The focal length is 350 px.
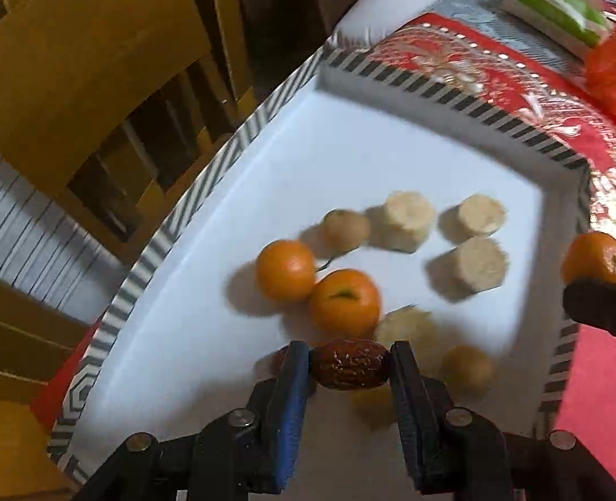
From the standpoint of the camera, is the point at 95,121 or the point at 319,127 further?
the point at 95,121

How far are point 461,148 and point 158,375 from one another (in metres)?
0.255

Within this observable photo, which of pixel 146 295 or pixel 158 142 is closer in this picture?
pixel 146 295

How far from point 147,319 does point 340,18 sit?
2.505 feet

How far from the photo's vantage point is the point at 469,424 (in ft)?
0.227

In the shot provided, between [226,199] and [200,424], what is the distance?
0.450 ft

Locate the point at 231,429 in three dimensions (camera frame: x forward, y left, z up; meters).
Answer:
(0.075, 0.020, -0.043)

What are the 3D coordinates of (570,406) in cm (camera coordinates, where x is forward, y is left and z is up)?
(15.1, -15.9, -9.7)

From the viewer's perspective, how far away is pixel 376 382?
0.362 ft

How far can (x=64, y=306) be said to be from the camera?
23.05 inches

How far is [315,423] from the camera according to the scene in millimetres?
162

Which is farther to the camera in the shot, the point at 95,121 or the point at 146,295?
the point at 95,121

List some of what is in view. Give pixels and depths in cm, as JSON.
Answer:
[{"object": "green tissue pack", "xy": [555, 7], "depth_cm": 28.8}, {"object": "red date", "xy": [349, 363], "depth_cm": 11.3}, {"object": "white tray", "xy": [398, 153], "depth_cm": 23.1}]

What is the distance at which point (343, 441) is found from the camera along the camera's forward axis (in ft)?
0.515

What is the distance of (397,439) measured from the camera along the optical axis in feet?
0.509

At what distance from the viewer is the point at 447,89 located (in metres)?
0.216

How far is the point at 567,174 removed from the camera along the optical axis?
7.90 inches

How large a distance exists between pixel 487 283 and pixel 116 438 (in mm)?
234
